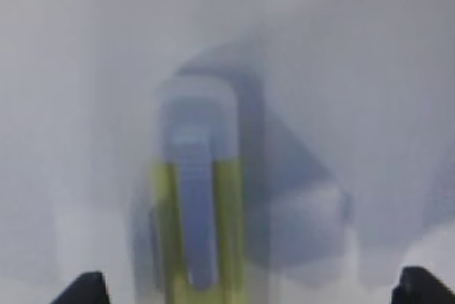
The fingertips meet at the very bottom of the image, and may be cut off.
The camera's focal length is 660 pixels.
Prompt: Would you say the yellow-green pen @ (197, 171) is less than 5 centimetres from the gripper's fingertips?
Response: Yes.

